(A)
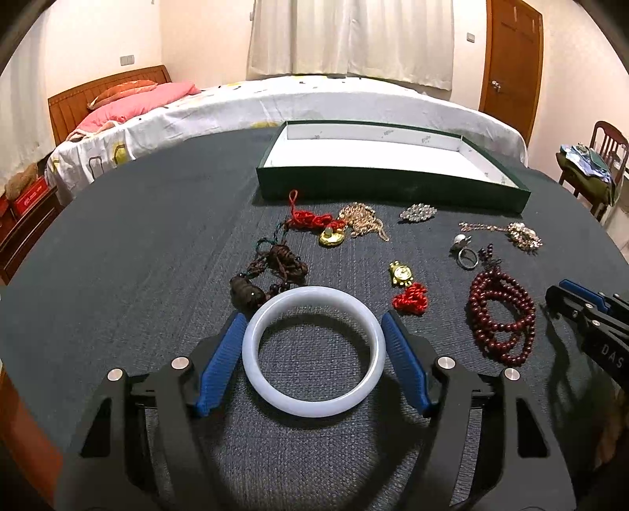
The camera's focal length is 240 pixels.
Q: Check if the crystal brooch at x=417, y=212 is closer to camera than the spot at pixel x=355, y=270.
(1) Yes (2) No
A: 2
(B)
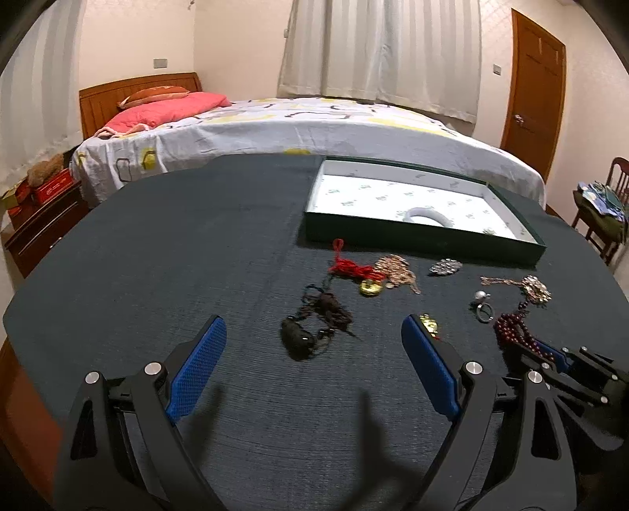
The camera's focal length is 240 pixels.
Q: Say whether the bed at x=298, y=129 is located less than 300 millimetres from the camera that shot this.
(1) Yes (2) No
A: 2
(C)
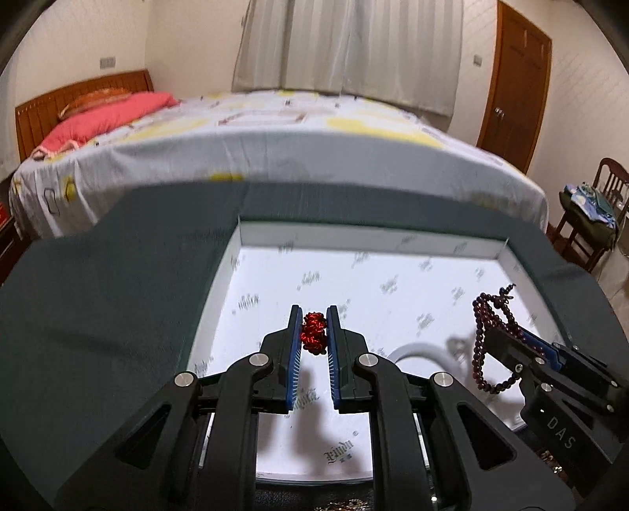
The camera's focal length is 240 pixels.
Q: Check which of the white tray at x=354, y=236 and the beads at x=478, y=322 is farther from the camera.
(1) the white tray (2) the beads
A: 1
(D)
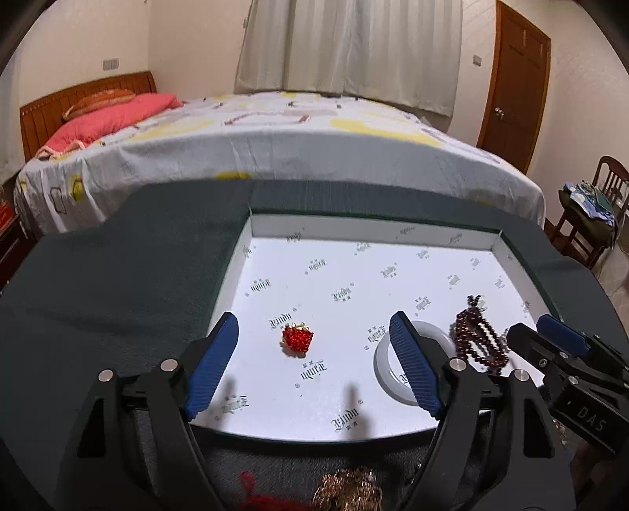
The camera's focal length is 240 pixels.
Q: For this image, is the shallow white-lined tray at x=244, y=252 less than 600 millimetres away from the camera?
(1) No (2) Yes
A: 2
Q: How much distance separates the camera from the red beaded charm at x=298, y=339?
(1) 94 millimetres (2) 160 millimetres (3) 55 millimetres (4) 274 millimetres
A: 2
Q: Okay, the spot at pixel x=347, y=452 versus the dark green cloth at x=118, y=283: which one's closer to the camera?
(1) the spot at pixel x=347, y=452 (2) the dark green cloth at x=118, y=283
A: 1
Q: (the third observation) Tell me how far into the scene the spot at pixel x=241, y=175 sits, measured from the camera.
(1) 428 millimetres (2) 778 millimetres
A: 1
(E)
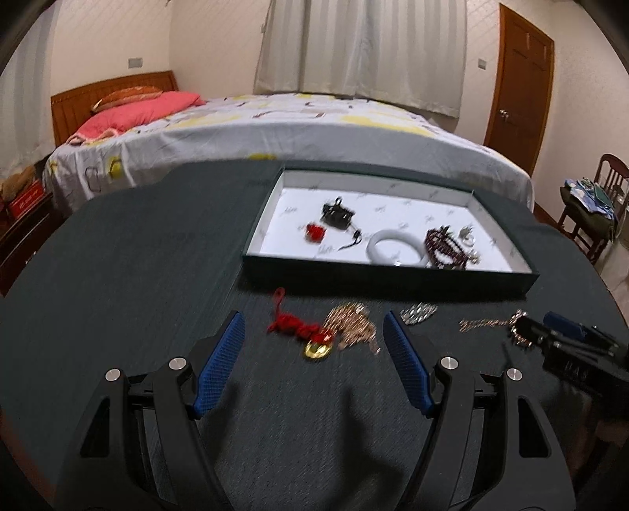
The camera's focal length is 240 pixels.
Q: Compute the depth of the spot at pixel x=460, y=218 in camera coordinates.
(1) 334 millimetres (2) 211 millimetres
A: 1
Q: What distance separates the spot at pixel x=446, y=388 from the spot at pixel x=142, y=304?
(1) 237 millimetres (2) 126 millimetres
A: 1
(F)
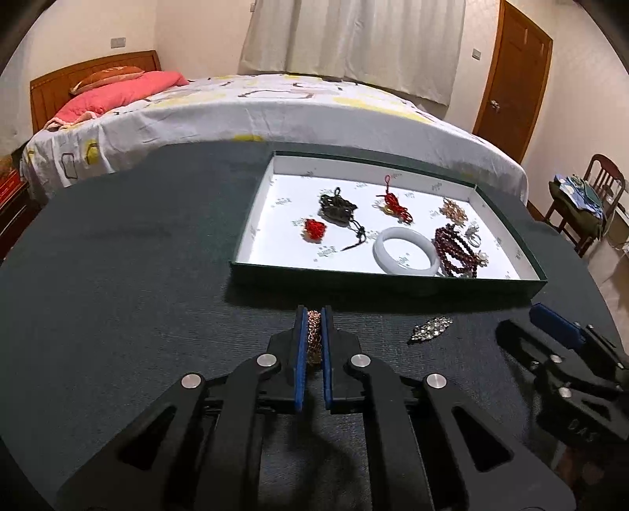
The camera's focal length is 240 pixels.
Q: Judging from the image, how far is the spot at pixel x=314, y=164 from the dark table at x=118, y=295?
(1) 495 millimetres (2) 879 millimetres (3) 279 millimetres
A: 3
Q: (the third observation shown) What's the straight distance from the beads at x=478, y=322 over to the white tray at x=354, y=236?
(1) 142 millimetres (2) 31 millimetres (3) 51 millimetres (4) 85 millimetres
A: 1
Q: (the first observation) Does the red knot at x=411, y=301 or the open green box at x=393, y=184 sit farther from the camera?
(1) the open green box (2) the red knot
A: 1
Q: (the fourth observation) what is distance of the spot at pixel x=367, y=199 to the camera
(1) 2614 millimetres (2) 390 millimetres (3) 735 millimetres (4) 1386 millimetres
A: 2
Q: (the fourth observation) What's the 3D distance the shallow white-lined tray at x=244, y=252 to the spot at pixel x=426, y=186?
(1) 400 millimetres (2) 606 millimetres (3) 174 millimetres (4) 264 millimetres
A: 1
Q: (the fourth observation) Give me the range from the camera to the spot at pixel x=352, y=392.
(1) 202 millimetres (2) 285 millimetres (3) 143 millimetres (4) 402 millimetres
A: 3
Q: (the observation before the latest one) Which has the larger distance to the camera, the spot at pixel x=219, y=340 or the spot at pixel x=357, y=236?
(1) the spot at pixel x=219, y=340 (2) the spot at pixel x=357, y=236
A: 2
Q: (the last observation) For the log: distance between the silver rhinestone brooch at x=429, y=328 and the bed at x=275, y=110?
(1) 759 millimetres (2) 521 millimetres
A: 2
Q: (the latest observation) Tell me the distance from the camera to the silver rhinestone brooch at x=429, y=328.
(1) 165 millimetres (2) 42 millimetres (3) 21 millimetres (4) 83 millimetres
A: 1
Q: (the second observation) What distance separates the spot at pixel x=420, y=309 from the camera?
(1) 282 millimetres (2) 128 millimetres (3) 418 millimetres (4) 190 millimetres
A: 4
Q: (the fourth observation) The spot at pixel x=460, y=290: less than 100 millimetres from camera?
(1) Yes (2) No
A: 2
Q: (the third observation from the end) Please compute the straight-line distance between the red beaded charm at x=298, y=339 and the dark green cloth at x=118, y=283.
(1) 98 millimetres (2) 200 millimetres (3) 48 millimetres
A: 2
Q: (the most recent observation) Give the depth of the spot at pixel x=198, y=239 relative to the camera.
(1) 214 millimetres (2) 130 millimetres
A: 1
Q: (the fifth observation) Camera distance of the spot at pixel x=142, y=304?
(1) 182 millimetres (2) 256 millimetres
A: 1
